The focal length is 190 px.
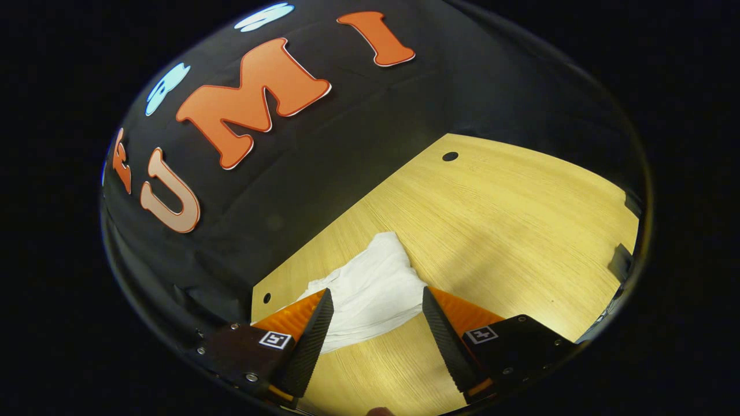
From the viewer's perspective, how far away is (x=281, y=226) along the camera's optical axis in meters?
0.541

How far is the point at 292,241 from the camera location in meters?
0.593

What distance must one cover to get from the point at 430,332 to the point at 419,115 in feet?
2.052

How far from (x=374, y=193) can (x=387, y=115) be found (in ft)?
0.922

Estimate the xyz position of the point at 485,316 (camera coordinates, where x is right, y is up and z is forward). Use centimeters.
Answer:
(6.9, -7.2, 8.0)

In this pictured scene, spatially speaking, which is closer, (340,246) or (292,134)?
(292,134)

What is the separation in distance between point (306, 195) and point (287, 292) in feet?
1.165

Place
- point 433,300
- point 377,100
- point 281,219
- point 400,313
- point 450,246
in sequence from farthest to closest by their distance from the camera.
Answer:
point 281,219
point 377,100
point 450,246
point 400,313
point 433,300

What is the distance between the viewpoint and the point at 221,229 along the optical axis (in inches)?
17.70

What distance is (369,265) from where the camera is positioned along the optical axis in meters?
0.359

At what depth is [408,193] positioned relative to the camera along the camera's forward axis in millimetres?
506

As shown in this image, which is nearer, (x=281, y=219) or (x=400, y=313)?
(x=400, y=313)

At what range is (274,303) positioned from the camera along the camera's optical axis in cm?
49.2

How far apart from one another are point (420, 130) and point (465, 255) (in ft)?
1.500

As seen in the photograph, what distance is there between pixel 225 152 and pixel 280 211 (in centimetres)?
26.2

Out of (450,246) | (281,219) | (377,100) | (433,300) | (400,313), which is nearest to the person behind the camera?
(433,300)

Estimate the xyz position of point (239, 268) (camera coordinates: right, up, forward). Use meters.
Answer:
(-0.527, -0.254, 0.565)

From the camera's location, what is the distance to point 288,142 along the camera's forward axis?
0.398m

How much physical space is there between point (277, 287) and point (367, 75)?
803 mm

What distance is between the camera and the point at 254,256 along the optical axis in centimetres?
56.5

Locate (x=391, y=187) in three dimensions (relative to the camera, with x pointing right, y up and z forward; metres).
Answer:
(0.063, 0.089, 0.569)

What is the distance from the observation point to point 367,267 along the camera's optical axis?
0.358 m

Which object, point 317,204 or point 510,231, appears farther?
point 317,204
